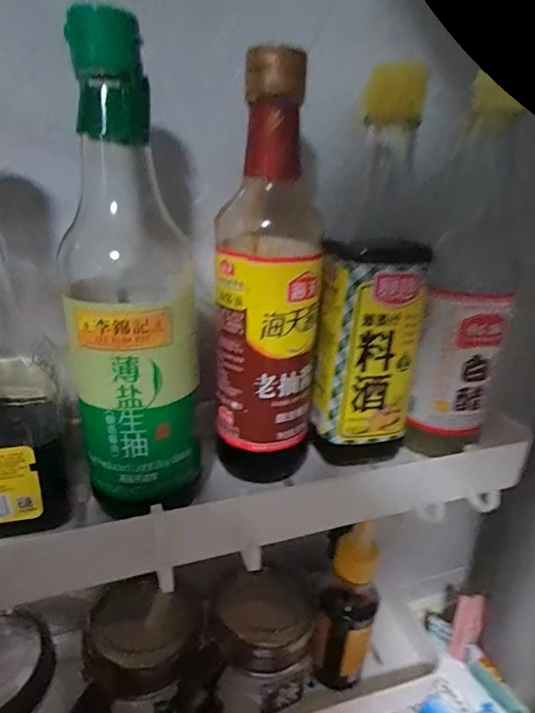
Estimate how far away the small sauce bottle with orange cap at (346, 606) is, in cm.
34.7
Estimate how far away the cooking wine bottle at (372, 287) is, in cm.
28.7
